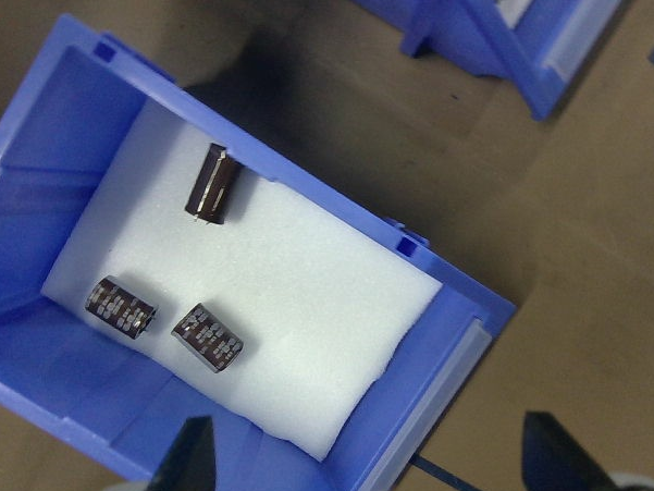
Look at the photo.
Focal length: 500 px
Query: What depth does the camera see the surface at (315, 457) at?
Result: Approximately 40.7 cm.
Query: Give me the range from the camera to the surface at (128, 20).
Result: Approximately 39.5 cm.
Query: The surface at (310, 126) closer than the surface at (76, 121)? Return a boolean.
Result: False
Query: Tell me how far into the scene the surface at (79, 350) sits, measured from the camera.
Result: Approximately 36.8 cm.
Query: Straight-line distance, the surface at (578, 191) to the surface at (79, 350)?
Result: Approximately 40.4 cm.
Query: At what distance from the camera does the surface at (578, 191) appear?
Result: Approximately 40.6 cm.
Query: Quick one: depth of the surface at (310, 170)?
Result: Approximately 40.9 cm.
